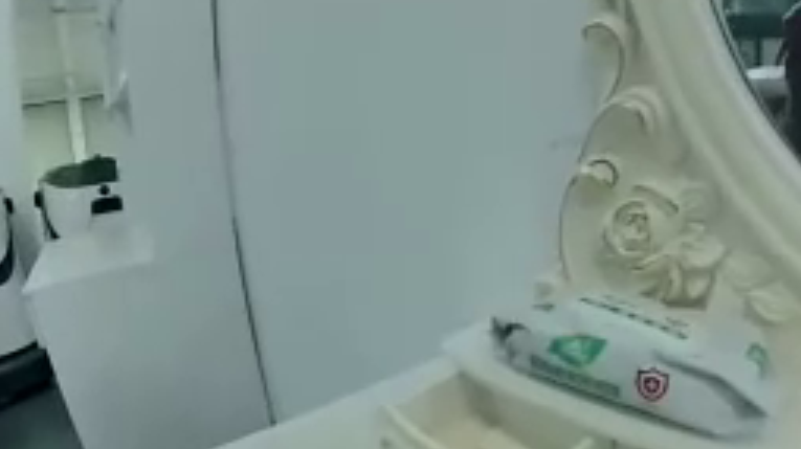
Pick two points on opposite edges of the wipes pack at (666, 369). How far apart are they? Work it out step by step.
Physical size ≈ 18.4 cm
Edge pixels: (497, 314), (768, 403)
Size in the image = √((768 - 497)² + (403 - 314)²) = 285 px
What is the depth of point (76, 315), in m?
1.07
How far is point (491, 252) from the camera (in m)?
0.56
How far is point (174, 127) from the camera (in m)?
1.14
